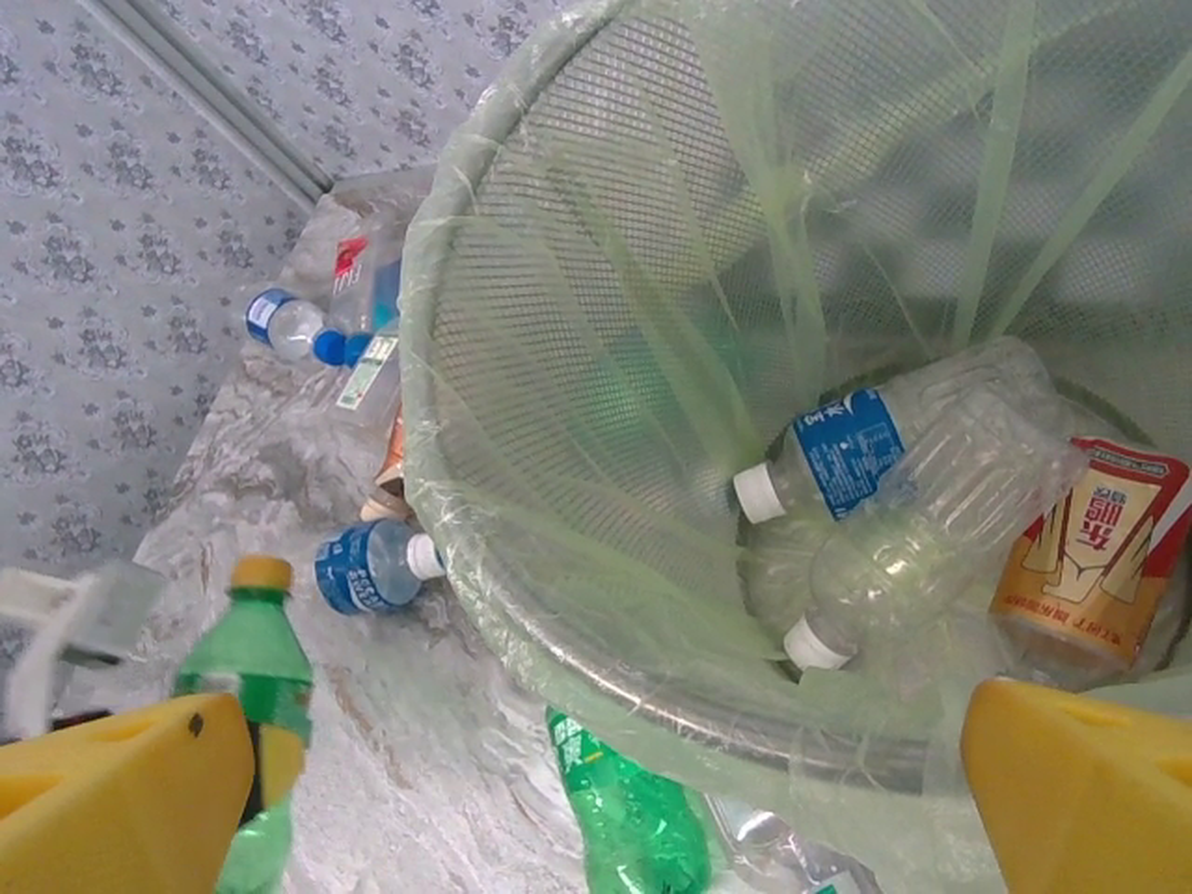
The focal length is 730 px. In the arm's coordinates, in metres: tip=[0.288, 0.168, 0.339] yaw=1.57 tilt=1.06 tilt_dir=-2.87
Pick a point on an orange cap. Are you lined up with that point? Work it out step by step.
Orange cap: at (263, 572)
Going straight down, the gripper lands at: (707, 763)
Gap right in the picture: about -0.261 m
Gap up in the picture: about 0.123 m
Picture right, in the arm's axes = (cos(yaw), sin(yaw)) = (cos(1.57), sin(1.57)) = (0.001, 1.000)
Picture up, in the arm's axes = (-sin(yaw), cos(yaw)) = (-1.000, 0.001)
Move = gap right * picture right + gap up * picture up = -0.261 * (0.001, 1.000) + 0.123 * (-1.000, 0.001) = (-0.123, -0.261) m
New position = tip + move = (0.288, 0.168) + (-0.123, -0.261) = (0.165, -0.093) m
Length of the move = sqrt((-0.123)^2 + (-0.261)^2) = 0.289 m
Lined up (within 0.02 m)? 0.289 >= 0.02, so no
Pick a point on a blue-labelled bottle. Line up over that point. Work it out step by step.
Blue-labelled bottle: at (364, 570)
Going straight down, the gripper lands at: (707, 763)
Gap right in the picture: about -0.295 m
Gap up in the picture: about 0.168 m
Picture right, in the arm's axes = (cos(yaw), sin(yaw)) = (cos(1.57), sin(1.57)) = (0.001, 1.000)
Picture up, in the arm's axes = (-sin(yaw), cos(yaw)) = (-1.000, 0.001)
Move = gap right * picture right + gap up * picture up = -0.295 * (0.001, 1.000) + 0.168 * (-1.000, 0.001) = (-0.168, -0.295) m
New position = tip + move = (0.288, 0.168) + (-0.168, -0.295) = (0.120, -0.127) m
Length of the move = sqrt((-0.168)^2 + (-0.295)^2) = 0.339 m
Lined up before moving (within 0.02 m)? 0.339 >= 0.02, so no
